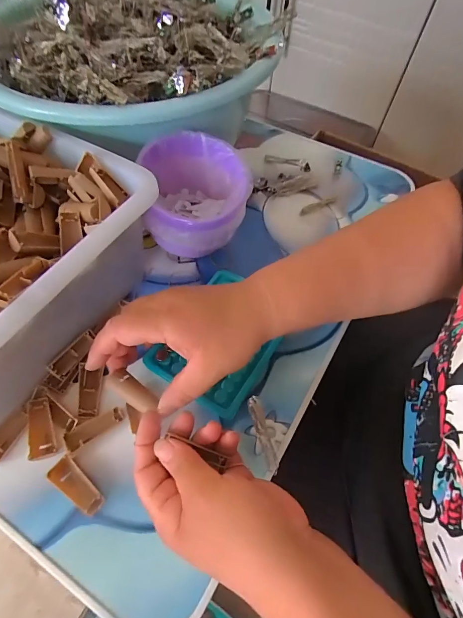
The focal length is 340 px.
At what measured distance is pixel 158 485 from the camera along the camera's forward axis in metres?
0.220

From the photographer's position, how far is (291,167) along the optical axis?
494 mm

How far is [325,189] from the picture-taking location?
1.535ft

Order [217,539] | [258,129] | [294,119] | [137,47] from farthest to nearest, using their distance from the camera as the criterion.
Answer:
1. [294,119]
2. [258,129]
3. [137,47]
4. [217,539]

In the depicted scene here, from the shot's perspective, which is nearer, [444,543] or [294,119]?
[444,543]

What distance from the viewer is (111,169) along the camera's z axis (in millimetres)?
311

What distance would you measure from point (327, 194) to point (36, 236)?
1.165 ft

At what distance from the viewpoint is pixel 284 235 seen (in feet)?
1.415

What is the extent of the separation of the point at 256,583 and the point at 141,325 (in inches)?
6.40

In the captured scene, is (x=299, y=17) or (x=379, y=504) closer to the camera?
(x=379, y=504)

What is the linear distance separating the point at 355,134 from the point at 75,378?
112.8cm

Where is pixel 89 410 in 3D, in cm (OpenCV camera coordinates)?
(-12.5, 9.0, 29.3)

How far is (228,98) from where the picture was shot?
1.145 ft

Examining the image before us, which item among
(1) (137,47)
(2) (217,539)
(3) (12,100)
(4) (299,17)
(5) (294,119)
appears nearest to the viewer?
(2) (217,539)

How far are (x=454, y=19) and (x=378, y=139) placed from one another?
32.0 centimetres

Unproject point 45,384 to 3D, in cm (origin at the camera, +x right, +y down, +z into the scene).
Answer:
(-16.7, 6.8, 29.9)

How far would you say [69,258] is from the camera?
248 mm

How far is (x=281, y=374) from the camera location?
32.5 centimetres

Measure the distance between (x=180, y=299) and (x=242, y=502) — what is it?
135mm

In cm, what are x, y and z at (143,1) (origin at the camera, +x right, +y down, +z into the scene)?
(-10.5, -36.1, 41.7)

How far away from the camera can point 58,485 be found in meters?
0.260

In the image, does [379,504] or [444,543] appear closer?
[444,543]

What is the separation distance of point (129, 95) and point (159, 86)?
46 millimetres
